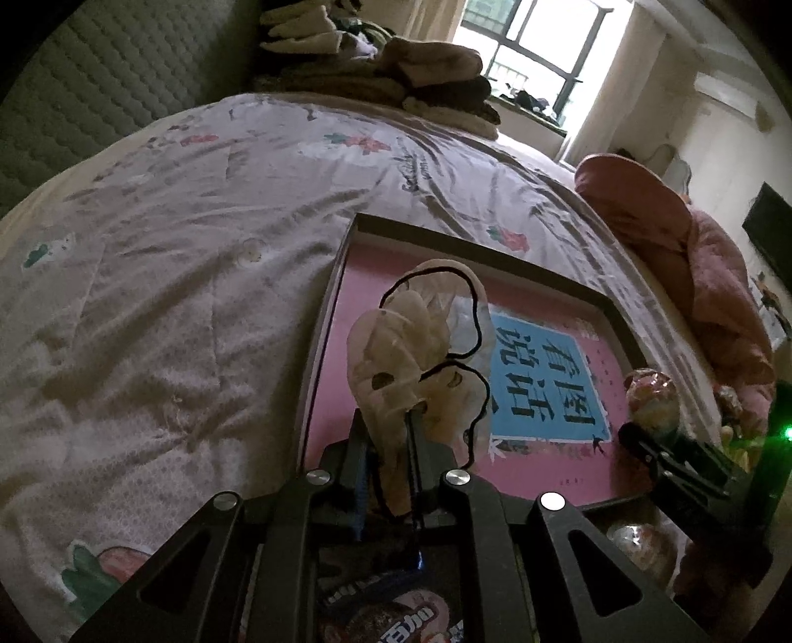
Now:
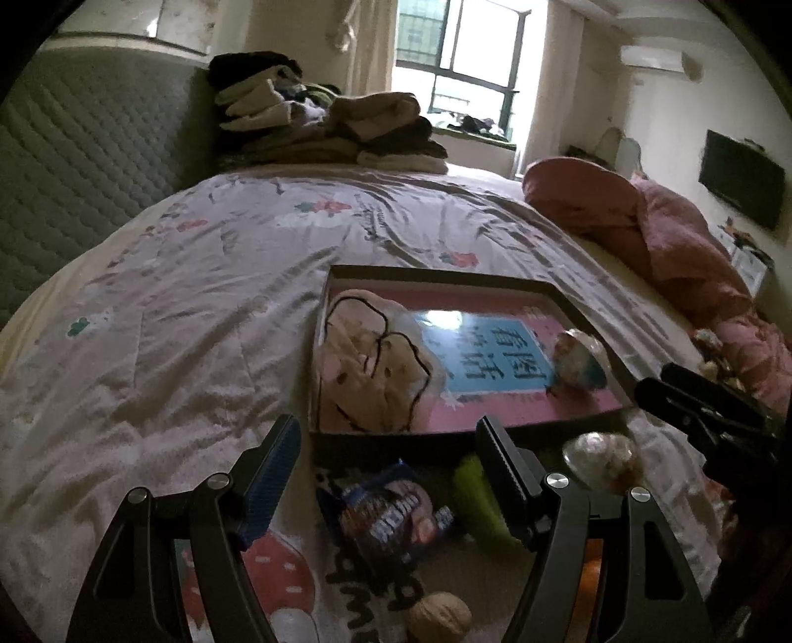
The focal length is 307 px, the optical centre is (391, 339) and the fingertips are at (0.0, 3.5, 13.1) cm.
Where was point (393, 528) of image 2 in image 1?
out of view
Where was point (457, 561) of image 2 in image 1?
out of view
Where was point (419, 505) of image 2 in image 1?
[432, 619]
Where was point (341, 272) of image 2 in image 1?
[369, 225]
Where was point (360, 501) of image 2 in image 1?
[355, 620]
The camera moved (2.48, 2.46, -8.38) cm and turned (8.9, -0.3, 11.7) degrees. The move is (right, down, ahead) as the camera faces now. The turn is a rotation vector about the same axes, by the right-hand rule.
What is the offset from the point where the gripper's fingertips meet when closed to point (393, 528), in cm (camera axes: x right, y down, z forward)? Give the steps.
Match in image 1: out of view, so can't triangulate
Depth ≈ 13.4 cm
Right of the camera ≈ 0.1 cm
Down from the camera ≈ 9.6 cm
From the fingertips = (right, down, depth) - fingertips = (0.1, 9.6, 13.4) - (0.0, 3.5, 13.1) = (0.1, 6.1, 0.3) cm
If I closed now, would that point be between the fingertips? no
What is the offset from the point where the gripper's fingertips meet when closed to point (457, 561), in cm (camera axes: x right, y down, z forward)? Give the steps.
Match in image 1: out of view, so can't triangulate
Depth ≈ 13.9 cm
Right of the camera ≈ 3.8 cm
Down from the camera ≈ 12.8 cm
From the fingertips = (right, down, depth) - fingertips = (3.8, 12.8, 13.9) - (0.0, 3.5, 13.1) = (3.8, 9.3, 0.8) cm
If I closed now, would that point be between the fingertips? no
